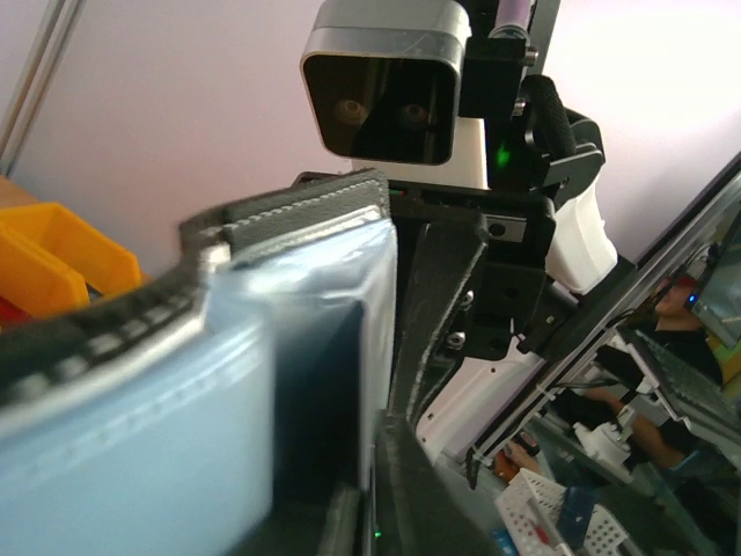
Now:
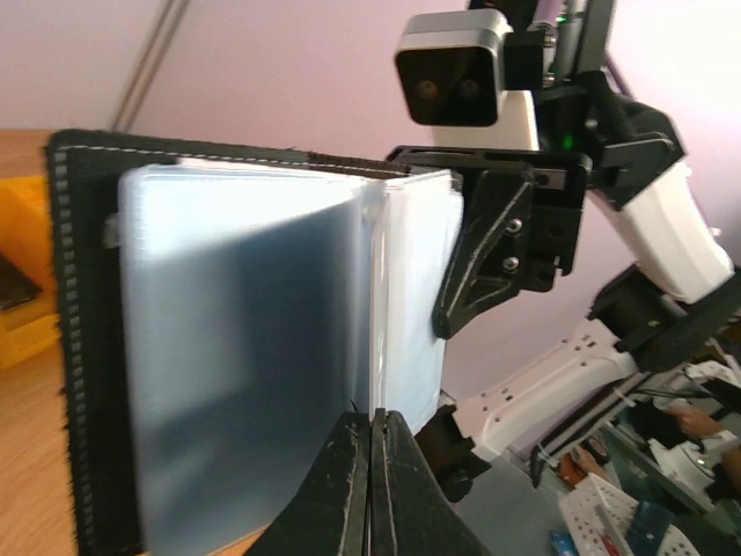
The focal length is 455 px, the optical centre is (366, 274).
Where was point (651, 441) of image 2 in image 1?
[575, 426]
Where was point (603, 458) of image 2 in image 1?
[534, 448]
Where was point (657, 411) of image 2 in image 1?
[578, 398]
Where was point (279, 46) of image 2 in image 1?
[181, 67]
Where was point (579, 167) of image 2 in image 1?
moved
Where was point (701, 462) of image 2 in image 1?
[618, 439]
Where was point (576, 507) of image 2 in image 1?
[510, 503]
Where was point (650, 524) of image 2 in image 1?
[577, 507]
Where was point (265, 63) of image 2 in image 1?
[167, 84]
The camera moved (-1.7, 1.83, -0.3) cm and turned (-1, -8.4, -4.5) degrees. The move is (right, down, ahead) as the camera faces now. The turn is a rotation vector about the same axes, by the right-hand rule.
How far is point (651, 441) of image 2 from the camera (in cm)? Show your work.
In image 1: (575, 426)
Lens distortion: small
Without the rotation = (575, 426) rotated by (1, 8.4, 4.5) degrees = (647, 449)
Disparity in y = 449 − 441 = 8 px, too small to triangulate
Depth by eye ≈ 126.4 cm
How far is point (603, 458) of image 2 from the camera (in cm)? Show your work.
In image 1: (534, 448)
Lens distortion: small
Without the rotation = (534, 448) rotated by (1, 8.4, 4.5) degrees = (598, 466)
Disparity in y = 466 − 458 = 8 px, too small to triangulate
Depth by eye ≈ 103.1 cm
